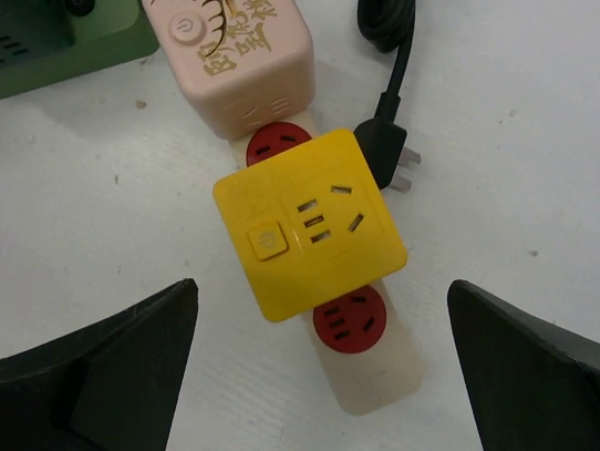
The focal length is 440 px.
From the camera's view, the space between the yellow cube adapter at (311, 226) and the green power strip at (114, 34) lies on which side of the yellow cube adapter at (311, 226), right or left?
Left
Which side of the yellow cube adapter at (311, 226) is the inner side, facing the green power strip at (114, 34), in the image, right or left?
Left
